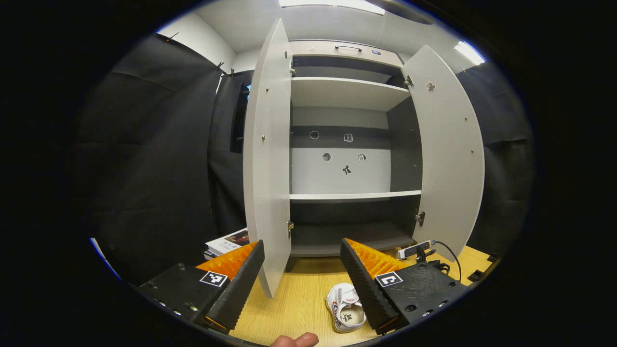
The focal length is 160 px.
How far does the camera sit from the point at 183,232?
578 millimetres

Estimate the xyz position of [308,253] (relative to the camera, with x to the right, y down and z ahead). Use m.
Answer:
(0.002, 0.259, 0.397)

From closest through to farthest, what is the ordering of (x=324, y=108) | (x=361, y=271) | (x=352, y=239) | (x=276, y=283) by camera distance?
(x=361, y=271), (x=276, y=283), (x=352, y=239), (x=324, y=108)

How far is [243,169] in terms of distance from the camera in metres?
0.18

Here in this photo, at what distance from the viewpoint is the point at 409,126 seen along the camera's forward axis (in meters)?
0.47

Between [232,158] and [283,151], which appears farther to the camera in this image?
[232,158]

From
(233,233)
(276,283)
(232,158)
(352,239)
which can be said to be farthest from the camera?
(232,158)

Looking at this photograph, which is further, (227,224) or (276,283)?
(227,224)

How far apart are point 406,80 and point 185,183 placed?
1160 millimetres

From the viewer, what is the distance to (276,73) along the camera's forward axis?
0.818ft

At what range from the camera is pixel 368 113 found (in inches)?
26.10

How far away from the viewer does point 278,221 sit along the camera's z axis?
299mm

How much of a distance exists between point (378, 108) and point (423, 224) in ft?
1.98

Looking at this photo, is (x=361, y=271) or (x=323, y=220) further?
(x=323, y=220)

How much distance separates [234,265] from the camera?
91 mm

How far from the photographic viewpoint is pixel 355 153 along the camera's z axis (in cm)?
68.5

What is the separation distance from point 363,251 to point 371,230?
1.646ft

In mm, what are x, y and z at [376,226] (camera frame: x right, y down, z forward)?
(291, 243, 573)

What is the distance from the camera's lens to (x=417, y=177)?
17.62 inches

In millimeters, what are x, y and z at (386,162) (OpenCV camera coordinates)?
(389, -72, 682)

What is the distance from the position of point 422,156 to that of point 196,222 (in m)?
1.12

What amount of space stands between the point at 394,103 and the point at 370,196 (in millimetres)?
487

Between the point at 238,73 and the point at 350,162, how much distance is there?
1.12 meters
